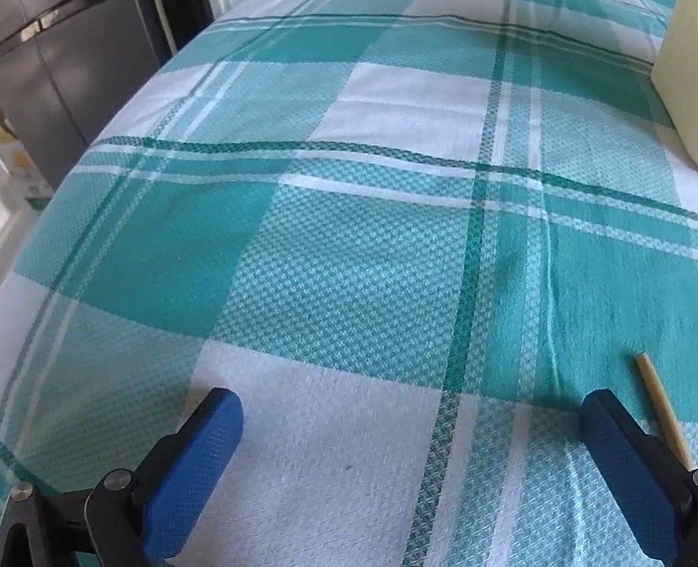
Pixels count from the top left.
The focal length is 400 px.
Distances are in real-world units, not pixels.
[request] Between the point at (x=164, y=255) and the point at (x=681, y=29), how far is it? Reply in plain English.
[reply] It's about 300 mm.
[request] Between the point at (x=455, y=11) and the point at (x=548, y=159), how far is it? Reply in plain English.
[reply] It's about 183 mm.
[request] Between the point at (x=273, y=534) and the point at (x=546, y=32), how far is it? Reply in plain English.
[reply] It's about 329 mm.
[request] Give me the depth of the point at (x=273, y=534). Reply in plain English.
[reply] The camera is 93 mm from the point at (x=273, y=534).
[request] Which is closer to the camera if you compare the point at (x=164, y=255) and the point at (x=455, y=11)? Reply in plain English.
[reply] The point at (x=164, y=255), I think.
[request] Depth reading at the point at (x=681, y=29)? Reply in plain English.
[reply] That's 137 mm.
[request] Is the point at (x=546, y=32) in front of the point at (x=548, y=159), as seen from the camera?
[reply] No
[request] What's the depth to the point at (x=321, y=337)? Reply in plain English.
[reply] Around 123 mm.
